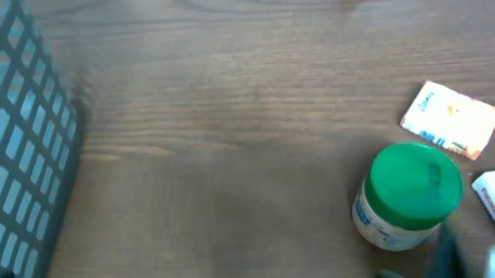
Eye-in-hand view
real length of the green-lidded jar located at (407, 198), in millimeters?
close to 94 millimeters
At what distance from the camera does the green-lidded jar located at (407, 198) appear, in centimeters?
About 30 centimeters.
